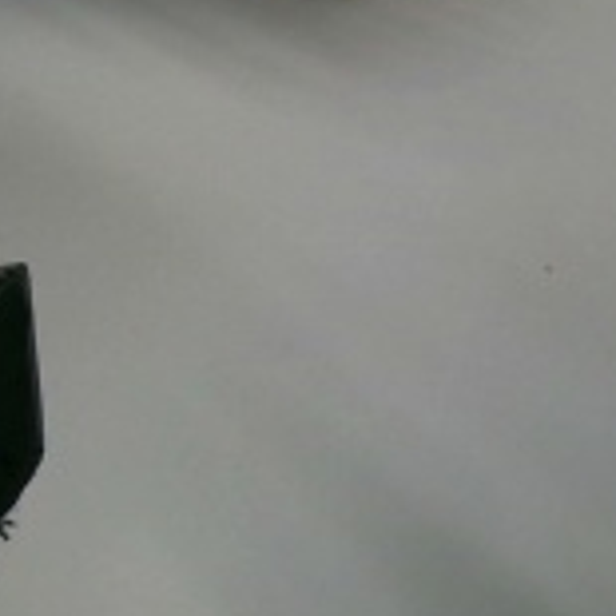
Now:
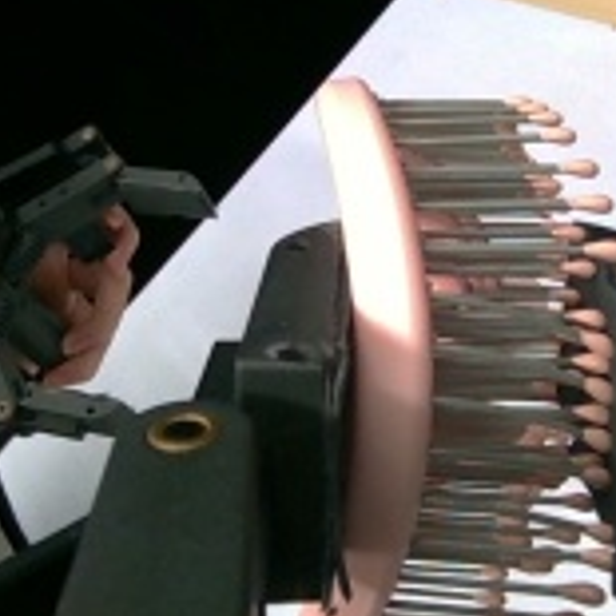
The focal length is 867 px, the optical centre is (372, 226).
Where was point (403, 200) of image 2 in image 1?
out of view
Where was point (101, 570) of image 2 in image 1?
on the gripper
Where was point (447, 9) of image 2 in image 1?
out of view
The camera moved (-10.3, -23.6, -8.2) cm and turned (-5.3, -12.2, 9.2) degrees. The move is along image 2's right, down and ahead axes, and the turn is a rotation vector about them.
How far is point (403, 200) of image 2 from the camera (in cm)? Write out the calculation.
Same point in image 1: out of view, so can't triangulate
Depth ≈ 8.8 cm
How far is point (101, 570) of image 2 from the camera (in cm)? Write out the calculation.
Same point in image 1: it moves with the camera, so can't triangulate
Depth ≈ 5.4 cm
